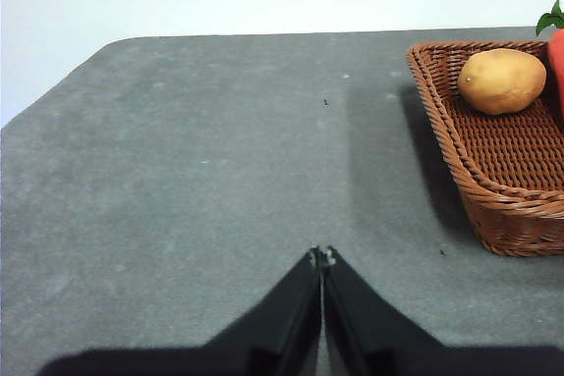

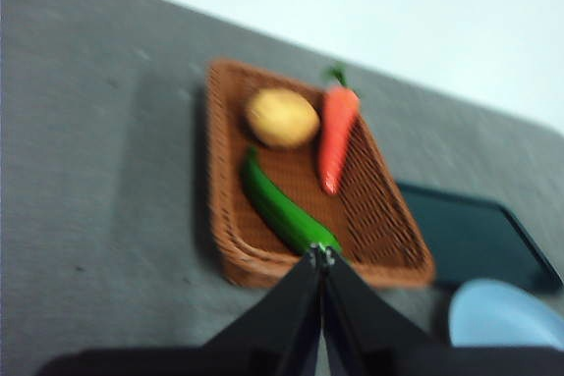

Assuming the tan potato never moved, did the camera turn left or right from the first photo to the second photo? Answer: right
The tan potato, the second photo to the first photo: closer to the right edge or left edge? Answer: right edge
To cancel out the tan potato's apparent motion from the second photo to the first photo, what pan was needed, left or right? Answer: right
